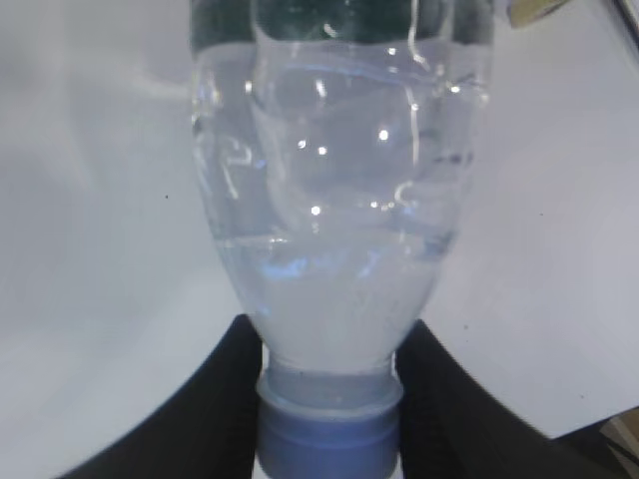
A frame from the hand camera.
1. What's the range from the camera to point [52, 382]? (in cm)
23.5cm
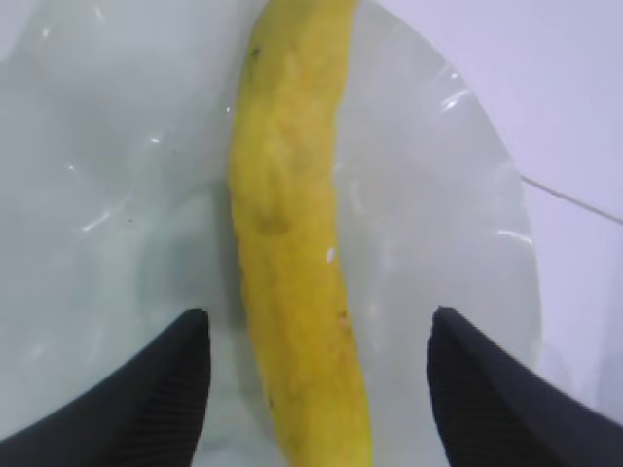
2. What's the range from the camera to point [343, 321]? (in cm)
18.4cm
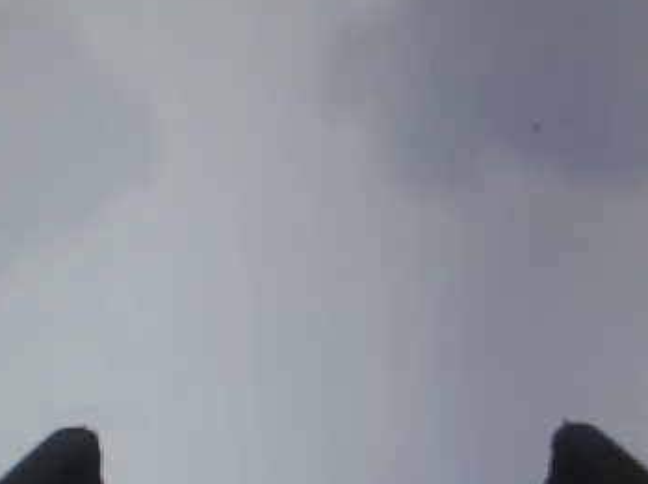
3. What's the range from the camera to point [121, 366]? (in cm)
25.6cm
